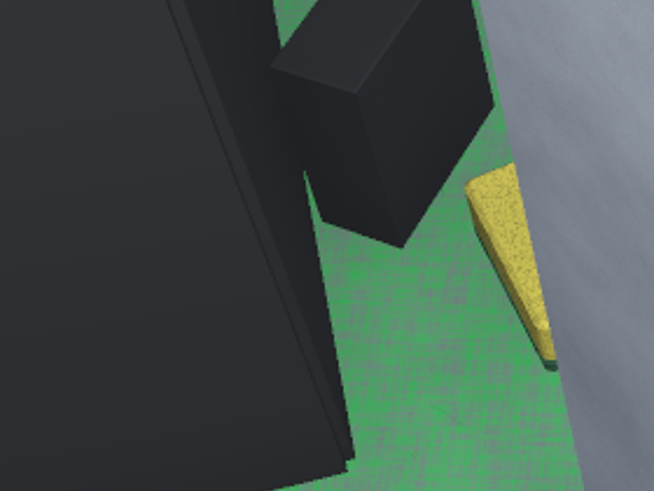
| the box seen at <386, 83> range from camera (millimeters) | 682 |
| distant one of point <311, 83>, point <652, 452> | point <311, 83> |
| excess range of point <129, 433> relative to point <29, 36> (millimeters) | 138 |
| range to point <496, 218> (millimeters) | 697 |
| point <346, 178> camera distance (millimeters) | 713 |
| depth reading for point <15, 482> (millimeters) | 657 |
| point <496, 218>–the box seen at <386, 83> distance (millimeters) | 61 |
